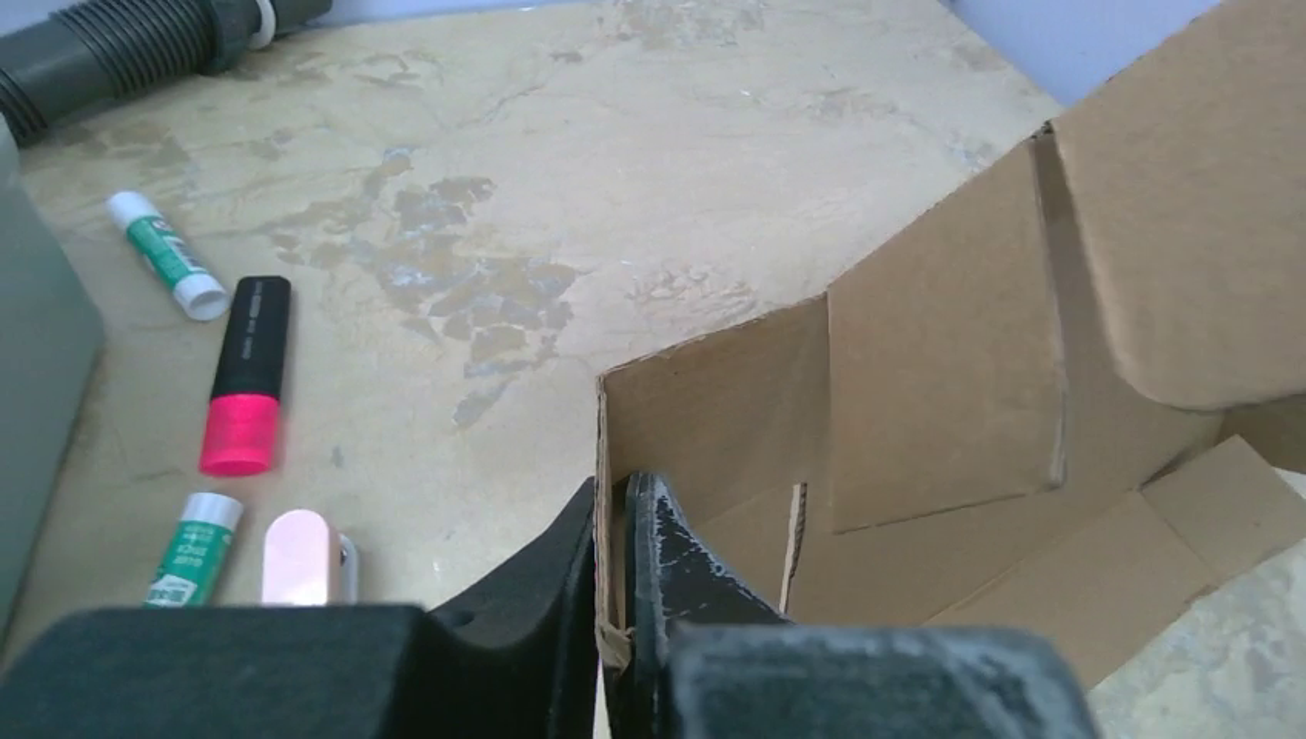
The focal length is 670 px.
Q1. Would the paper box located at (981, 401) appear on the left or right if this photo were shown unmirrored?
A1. right

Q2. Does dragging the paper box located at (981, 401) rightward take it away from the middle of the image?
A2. yes

